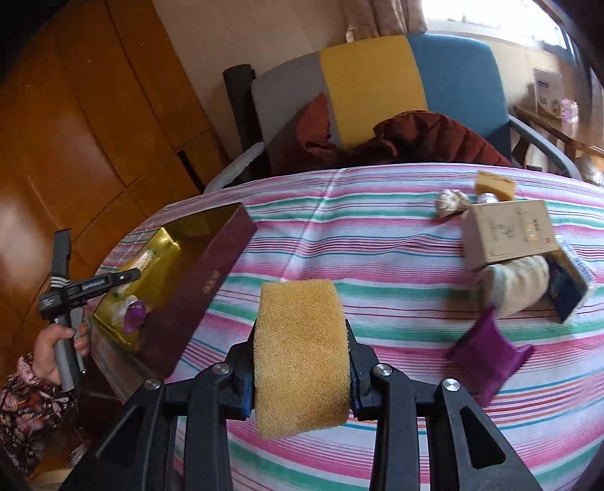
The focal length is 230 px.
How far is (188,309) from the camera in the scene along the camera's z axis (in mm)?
253

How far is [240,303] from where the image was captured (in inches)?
10.61

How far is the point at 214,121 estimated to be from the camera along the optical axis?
1.265 meters

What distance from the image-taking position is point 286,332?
0.272ft

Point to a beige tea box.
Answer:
(509, 233)

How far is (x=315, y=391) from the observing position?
0.230ft

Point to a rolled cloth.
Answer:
[517, 283]

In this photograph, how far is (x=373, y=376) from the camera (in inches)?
2.77

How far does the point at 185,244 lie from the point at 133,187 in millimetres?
778

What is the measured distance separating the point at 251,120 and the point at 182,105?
0.528 m

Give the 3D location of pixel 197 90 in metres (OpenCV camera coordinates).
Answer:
(-0.673, -1.141, 1.100)

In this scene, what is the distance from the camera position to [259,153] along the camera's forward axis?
1003mm

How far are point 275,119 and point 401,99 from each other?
56.3 centimetres

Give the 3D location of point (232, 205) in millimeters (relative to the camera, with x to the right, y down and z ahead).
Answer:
(-112, -96, 363)

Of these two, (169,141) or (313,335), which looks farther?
(169,141)

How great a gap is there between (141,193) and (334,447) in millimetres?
1232

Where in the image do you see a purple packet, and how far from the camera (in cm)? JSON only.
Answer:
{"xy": [483, 352], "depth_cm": 11.6}

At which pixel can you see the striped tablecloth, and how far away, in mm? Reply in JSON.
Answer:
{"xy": [378, 250], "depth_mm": 258}

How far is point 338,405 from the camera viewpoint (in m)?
0.069

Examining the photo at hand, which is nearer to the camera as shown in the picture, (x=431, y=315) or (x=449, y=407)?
(x=449, y=407)

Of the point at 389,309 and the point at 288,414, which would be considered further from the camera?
the point at 389,309

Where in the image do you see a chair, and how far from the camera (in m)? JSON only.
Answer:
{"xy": [378, 94], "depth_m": 0.682}

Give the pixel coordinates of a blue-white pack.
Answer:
[570, 291]
